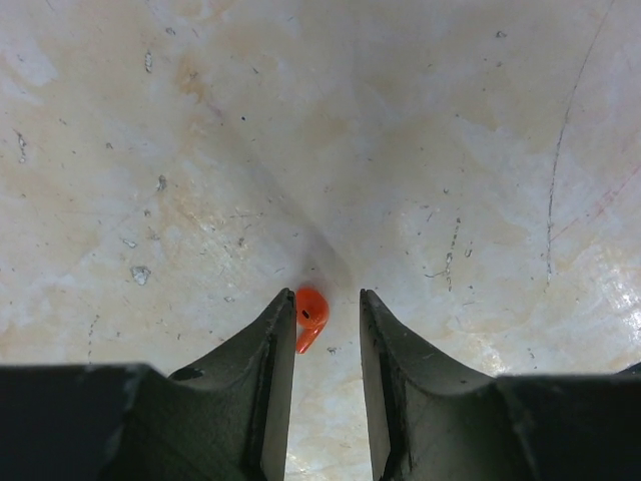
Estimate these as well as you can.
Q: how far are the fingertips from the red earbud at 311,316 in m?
0.02 metres
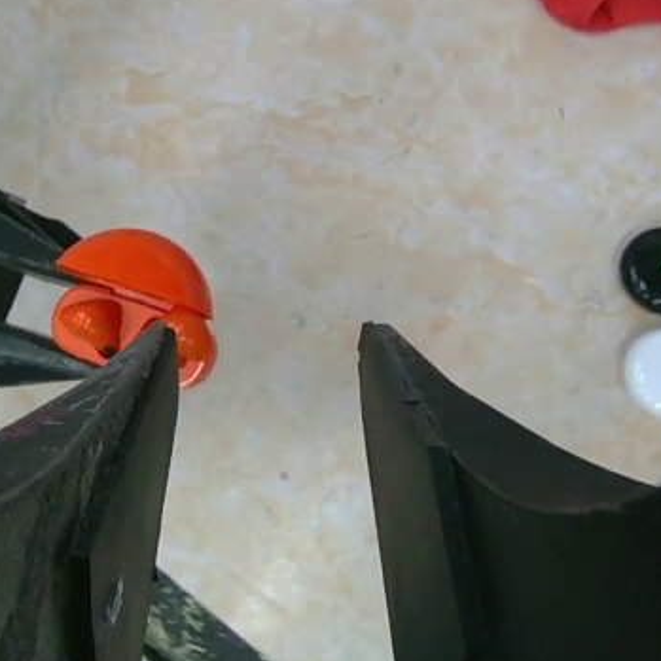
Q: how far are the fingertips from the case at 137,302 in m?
0.07 metres
